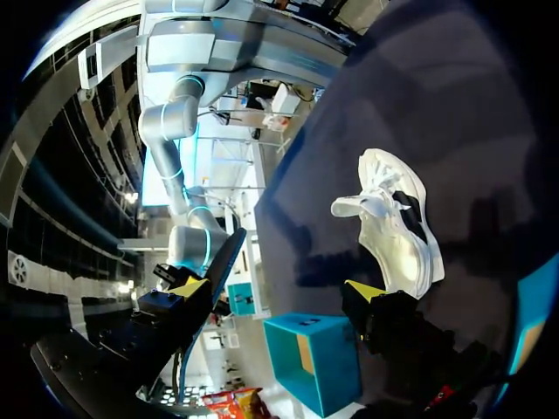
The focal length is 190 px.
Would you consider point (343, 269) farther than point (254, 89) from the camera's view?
No

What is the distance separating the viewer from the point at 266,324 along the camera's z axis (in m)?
0.64

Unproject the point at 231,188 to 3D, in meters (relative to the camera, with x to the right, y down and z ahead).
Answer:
(-0.877, -0.475, 3.427)

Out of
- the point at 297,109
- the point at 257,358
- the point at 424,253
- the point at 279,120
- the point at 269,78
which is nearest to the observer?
the point at 424,253

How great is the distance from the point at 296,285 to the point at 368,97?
26.65 inches

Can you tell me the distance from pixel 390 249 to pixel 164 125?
0.60 meters

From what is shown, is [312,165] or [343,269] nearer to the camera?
[343,269]

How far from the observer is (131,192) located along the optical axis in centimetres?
512.6

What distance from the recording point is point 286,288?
0.76m

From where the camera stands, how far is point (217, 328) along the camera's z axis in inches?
230.65

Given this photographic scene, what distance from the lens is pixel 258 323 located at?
3806mm

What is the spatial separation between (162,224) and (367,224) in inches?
288.53

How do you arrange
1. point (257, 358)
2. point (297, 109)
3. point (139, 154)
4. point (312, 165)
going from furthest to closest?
point (139, 154), point (257, 358), point (297, 109), point (312, 165)

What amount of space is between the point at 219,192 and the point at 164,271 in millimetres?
4412

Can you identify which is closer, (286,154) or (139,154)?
(286,154)

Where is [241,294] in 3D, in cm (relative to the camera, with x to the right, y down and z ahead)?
(-30.9, 68.5, 144.2)

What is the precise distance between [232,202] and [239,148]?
58.38 inches

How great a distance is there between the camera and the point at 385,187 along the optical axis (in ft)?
0.85

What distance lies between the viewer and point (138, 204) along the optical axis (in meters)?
5.58

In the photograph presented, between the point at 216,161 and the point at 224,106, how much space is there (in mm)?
1044

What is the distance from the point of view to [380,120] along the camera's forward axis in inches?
12.73

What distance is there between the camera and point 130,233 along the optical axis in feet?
17.68

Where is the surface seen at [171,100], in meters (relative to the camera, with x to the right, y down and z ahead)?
(-0.329, -0.351, 0.423)
